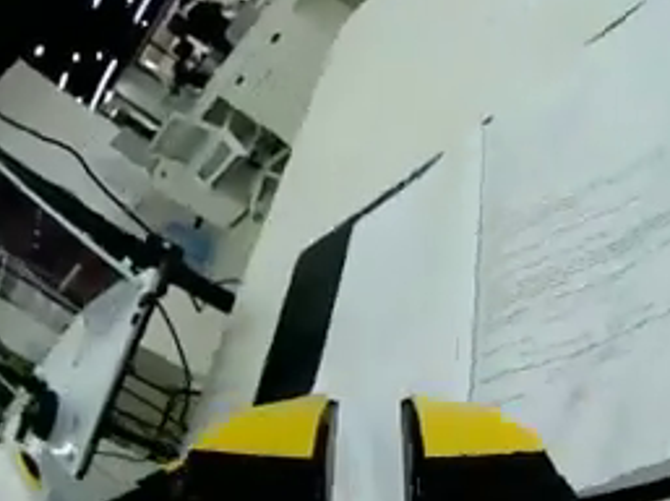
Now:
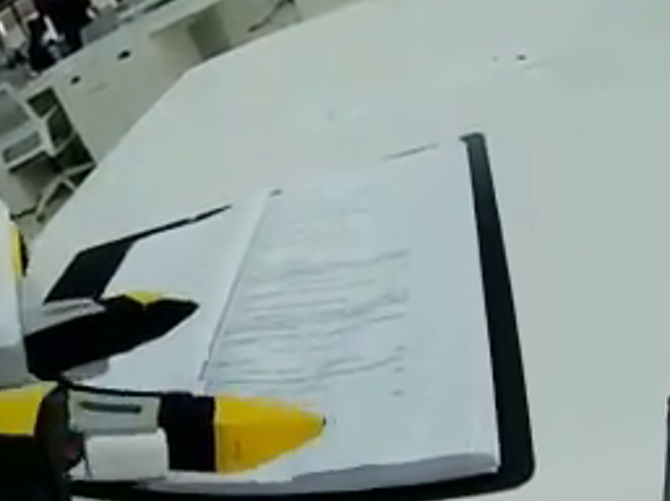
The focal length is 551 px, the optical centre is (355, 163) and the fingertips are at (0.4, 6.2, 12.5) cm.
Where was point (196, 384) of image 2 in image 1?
[470, 386]
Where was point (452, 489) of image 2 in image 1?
out of view
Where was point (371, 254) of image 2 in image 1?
[623, 164]
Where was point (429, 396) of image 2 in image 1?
out of view
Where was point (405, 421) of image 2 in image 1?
out of view
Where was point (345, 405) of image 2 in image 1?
[656, 369]
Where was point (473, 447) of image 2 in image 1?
out of view
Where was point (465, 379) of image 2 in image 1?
out of view
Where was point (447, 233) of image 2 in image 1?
out of view
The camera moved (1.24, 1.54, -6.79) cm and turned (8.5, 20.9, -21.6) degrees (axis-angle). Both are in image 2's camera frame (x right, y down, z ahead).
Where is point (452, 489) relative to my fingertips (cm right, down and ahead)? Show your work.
Same point in image 1: out of view, so can't triangulate
Depth: about 21.6 cm
Right of the camera: about 4.4 cm
Down from the camera: about 14.8 cm
From the fingertips = (right, down, depth) - fingertips = (4.4, 14.8, 21.6) - (0.4, 6.2, 12.5) = (4.0, 8.6, 9.1) cm
Between the fingers? no
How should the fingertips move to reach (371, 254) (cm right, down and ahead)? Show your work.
Same point in image 1: (623, 164)
Lens distortion: too large to triangulate
Depth: about 37.8 cm
Right of the camera = (x - centre x) * depth / focal length = (371 - 355) * 37.8 / 551 = 1.1 cm
Down from the camera = (y - centre y) * depth / focal length = (254 - 163) * 37.8 / 551 = 6.2 cm
From the fingertips = (right, down, depth) - fingertips = (1.1, 6.2, 37.8) - (0.4, 6.2, 12.5) = (0.7, 0.0, 25.3) cm
Between the fingers? no
